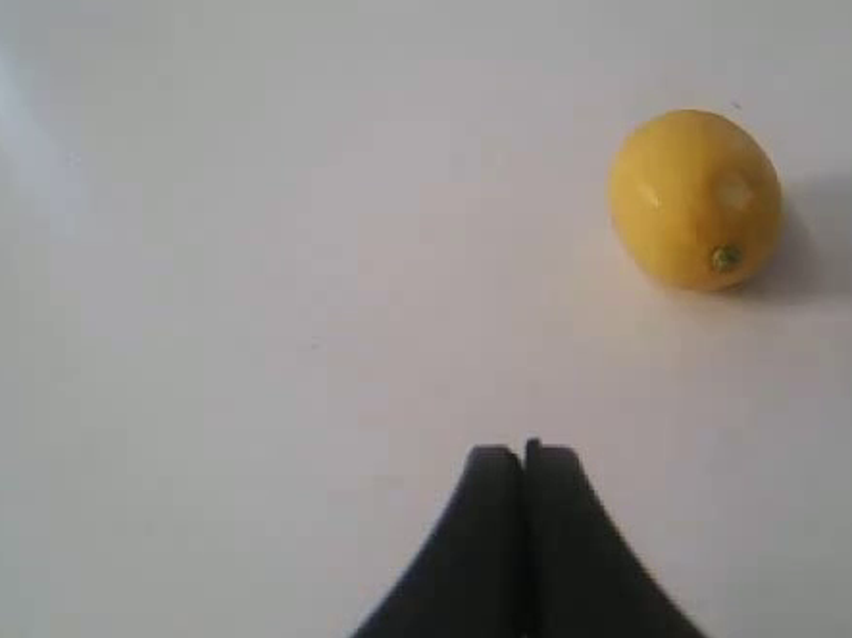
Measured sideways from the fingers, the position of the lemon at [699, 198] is 0.055 m right.
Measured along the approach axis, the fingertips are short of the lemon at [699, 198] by 0.170 m.
